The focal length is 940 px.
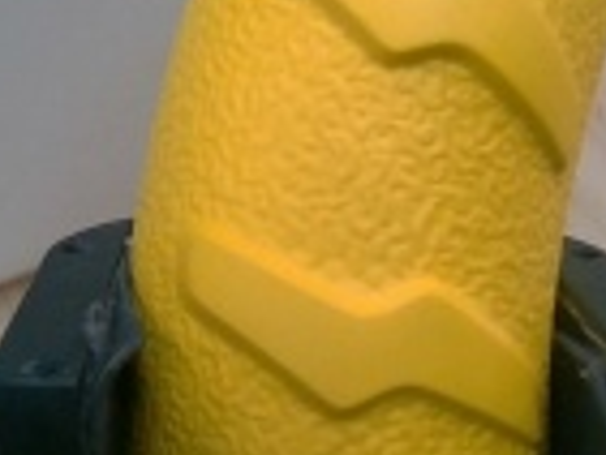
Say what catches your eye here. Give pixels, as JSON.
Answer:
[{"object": "ring", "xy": [367, 160]}]

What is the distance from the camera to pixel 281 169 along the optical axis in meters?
0.077

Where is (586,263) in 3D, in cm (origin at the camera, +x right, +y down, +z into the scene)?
(2.9, 0.4, 9.7)

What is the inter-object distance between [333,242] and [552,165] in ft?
0.067

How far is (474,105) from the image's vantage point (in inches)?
3.00

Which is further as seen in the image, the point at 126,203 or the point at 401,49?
the point at 126,203

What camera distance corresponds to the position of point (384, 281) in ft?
0.250

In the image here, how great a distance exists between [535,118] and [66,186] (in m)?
0.214

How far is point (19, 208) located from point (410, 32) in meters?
0.219

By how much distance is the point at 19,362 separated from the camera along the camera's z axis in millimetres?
76

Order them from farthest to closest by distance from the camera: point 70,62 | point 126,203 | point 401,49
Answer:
point 126,203, point 70,62, point 401,49

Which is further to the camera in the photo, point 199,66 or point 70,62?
point 70,62

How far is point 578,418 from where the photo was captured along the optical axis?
0.083m

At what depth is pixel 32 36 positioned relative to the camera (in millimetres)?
228

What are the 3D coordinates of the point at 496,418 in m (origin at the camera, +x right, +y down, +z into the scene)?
(0.016, 0.016, 0.079)

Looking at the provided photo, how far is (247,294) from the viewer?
0.253ft

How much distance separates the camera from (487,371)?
79mm
